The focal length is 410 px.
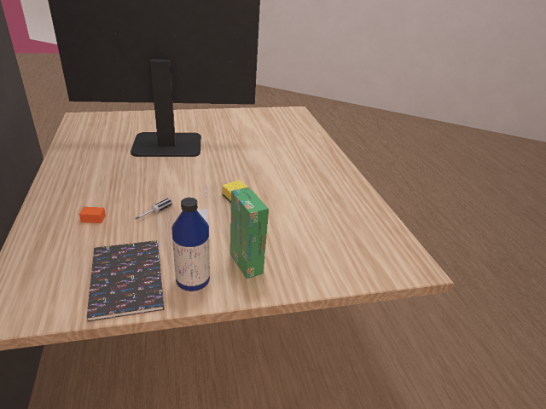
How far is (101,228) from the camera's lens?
94.5 centimetres

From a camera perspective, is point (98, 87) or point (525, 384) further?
point (525, 384)

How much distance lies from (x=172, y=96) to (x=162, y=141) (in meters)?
0.15

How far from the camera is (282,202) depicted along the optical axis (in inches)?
43.29

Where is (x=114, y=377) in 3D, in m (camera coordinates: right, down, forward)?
(-0.542, 0.591, 1.362)

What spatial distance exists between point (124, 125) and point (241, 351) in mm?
931

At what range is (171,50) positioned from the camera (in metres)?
1.17

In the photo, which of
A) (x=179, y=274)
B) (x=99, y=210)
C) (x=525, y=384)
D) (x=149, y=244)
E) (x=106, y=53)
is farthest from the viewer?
(x=525, y=384)

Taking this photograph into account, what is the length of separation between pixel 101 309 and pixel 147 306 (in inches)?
3.26

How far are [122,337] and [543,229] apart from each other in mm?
2248

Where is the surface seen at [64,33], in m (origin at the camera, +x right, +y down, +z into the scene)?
(-0.581, -0.476, 1.101)

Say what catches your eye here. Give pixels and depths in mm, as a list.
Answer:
- screwdriver [158, 207]: 1005 mm
- bottle [191, 247]: 742 mm
- book [124, 280]: 799 mm
- block [92, 215]: 948 mm

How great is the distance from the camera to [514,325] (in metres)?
1.71

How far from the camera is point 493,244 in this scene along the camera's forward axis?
216.1cm

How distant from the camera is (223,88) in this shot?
4.095ft

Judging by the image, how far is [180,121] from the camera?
1.51 m

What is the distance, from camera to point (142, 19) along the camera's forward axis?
3.638 feet
